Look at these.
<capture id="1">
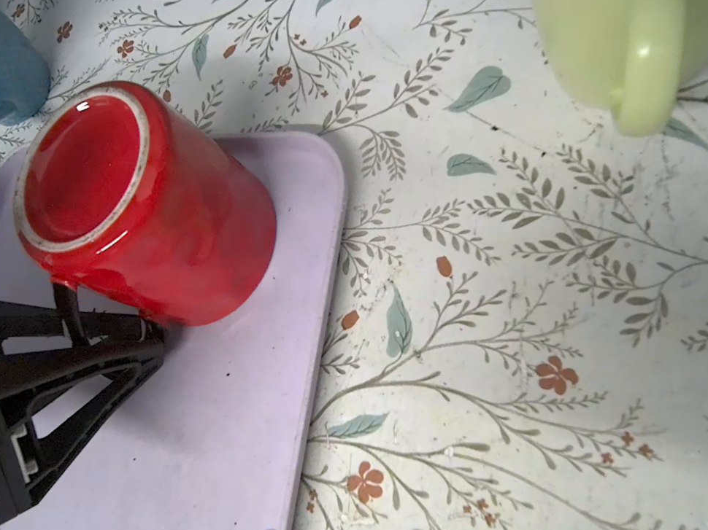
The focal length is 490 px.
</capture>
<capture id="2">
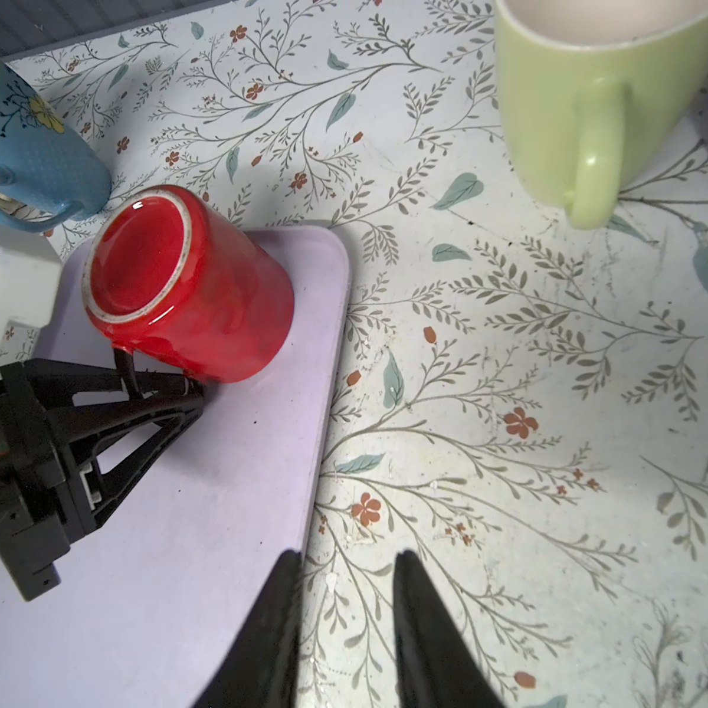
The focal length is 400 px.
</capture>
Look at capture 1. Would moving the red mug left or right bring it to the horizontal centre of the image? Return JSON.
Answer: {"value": "right"}
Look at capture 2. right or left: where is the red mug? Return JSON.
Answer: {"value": "left"}
